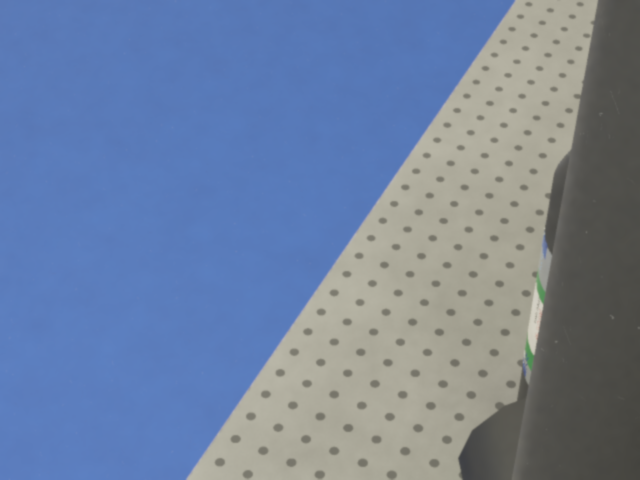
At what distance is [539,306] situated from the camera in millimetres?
743

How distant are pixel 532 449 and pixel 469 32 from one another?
2133 millimetres

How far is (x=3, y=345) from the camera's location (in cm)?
206.0

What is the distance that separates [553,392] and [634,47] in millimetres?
161

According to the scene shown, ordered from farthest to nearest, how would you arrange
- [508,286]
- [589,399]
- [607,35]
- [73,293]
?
[73,293]
[508,286]
[589,399]
[607,35]

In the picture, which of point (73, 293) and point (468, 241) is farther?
point (73, 293)

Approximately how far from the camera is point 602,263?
0.438 metres

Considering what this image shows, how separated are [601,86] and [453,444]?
17.31 inches

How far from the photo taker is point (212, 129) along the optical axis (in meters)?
2.406

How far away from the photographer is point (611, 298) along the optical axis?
0.444m

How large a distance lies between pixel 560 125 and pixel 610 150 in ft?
2.001

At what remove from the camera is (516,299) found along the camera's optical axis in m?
0.889

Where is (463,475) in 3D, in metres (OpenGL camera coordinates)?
(0.066, -0.109, -0.628)

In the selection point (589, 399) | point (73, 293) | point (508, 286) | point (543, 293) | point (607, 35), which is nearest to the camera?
point (607, 35)

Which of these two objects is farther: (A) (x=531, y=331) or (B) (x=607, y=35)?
(A) (x=531, y=331)

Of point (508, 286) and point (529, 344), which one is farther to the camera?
point (508, 286)

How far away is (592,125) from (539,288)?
13.07 inches

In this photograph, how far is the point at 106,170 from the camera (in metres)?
2.332

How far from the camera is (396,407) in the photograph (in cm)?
82.8

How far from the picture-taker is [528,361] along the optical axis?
781 millimetres

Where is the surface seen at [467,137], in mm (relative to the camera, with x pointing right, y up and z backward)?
(109, 76, -1001)

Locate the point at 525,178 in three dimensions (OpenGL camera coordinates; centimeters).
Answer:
(14.7, 4.4, -97.0)

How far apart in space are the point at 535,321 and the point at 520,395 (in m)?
0.073
